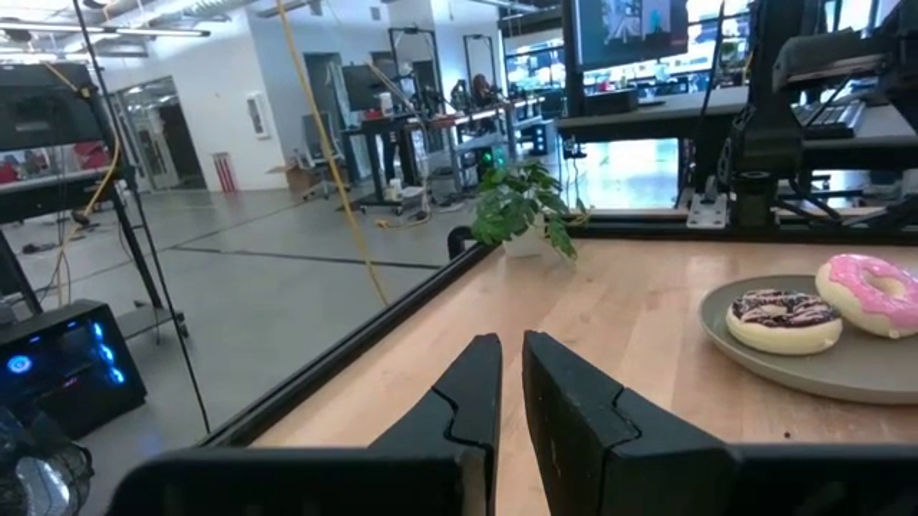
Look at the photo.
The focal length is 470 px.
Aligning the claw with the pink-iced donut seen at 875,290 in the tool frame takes 0.342 meters to the right and 0.101 meters down.
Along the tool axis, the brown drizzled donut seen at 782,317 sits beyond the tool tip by 0.256 meters.
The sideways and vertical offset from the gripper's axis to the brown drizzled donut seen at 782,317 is 0.261 meters to the right and 0.122 meters down.
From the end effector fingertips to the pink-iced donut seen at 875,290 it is 0.445 meters.
